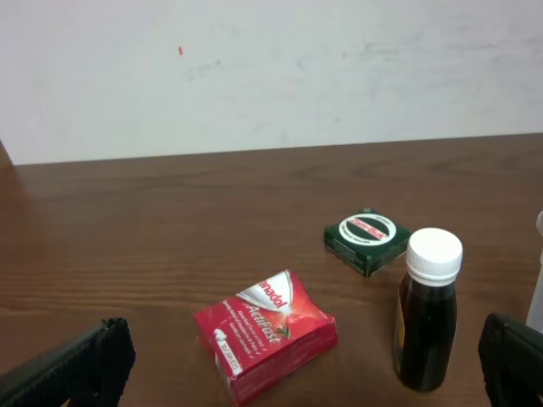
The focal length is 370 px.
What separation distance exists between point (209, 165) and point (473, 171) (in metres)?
0.397

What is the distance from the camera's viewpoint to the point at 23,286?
15.82 inches

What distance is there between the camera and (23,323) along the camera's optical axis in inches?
13.93

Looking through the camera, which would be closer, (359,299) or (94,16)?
(359,299)

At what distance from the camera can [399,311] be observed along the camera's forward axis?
0.760ft

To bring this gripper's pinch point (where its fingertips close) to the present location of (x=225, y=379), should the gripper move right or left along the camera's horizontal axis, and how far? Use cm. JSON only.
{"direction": "left", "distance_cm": 3.7}

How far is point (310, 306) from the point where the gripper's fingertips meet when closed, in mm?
189

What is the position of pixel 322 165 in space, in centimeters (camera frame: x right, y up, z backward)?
(7.9, 5.8, -55.6)

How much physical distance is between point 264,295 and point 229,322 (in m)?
0.035

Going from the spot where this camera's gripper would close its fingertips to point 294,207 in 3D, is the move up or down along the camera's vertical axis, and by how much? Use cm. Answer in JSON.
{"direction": "up", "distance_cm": 2.9}

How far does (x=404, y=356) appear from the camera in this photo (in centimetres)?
23.5

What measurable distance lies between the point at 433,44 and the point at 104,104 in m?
0.534

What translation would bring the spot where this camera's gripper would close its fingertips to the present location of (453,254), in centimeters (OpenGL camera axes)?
(9.4, 0.6, -9.9)

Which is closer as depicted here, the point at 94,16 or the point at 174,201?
the point at 174,201

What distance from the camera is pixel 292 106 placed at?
593mm

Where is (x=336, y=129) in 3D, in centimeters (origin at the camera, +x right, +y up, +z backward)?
(10.8, 12.2, -60.2)

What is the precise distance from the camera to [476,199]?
0.427m

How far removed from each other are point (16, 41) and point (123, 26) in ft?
0.596

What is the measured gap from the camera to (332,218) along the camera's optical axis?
43.4 centimetres

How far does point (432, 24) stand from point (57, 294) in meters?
0.576

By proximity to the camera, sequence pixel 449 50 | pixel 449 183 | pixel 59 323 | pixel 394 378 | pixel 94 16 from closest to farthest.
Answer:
1. pixel 394 378
2. pixel 59 323
3. pixel 449 183
4. pixel 449 50
5. pixel 94 16

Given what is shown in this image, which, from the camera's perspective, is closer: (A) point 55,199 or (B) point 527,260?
(B) point 527,260

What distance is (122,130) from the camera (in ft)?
2.156

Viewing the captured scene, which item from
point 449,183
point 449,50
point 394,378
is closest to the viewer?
point 394,378

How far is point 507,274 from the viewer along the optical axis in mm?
321

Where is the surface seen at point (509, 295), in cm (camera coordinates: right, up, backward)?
(20.4, -7.9, -29.9)

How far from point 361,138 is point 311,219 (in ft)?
0.764
